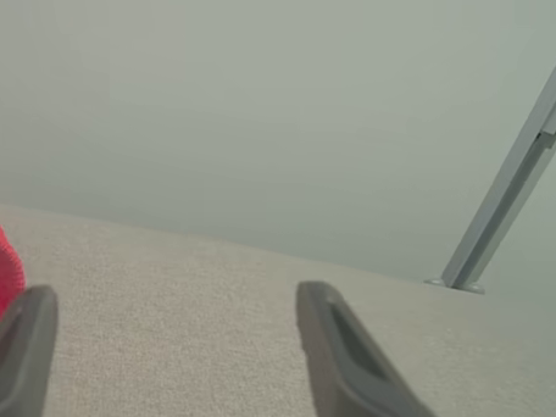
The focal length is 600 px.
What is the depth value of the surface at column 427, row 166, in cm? 84.5 centimetres
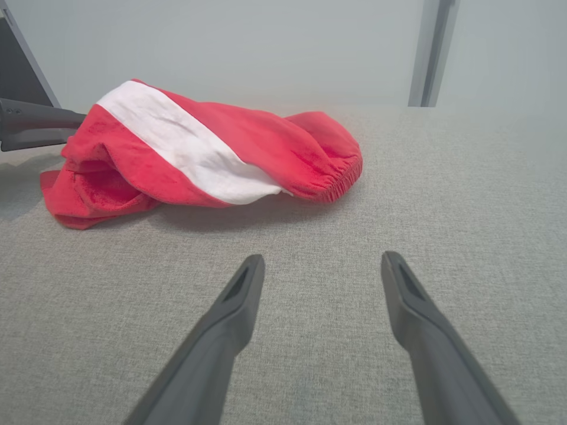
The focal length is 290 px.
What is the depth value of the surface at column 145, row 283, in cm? 20.6 centimetres
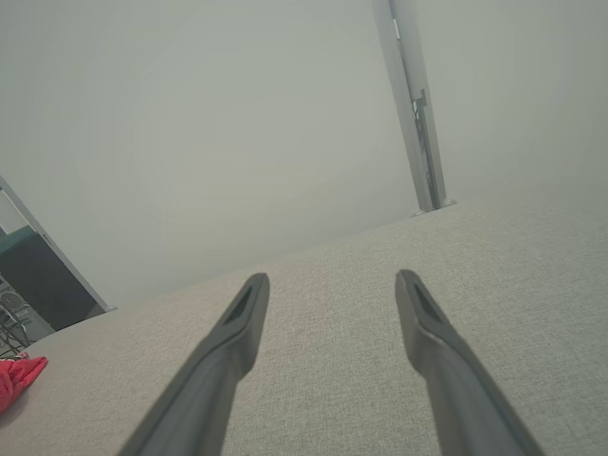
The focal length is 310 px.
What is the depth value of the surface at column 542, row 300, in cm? 25.1 centimetres
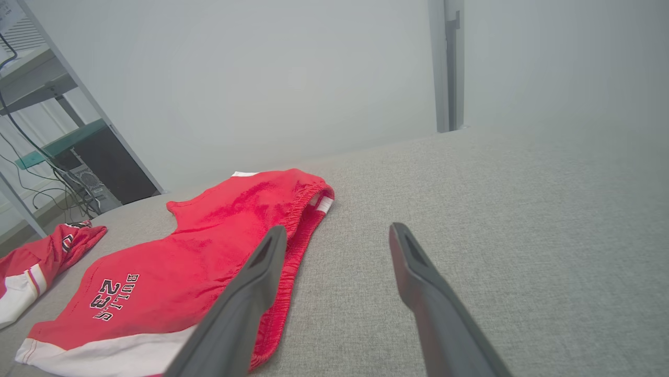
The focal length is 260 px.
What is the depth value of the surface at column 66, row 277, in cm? 37.6 centimetres
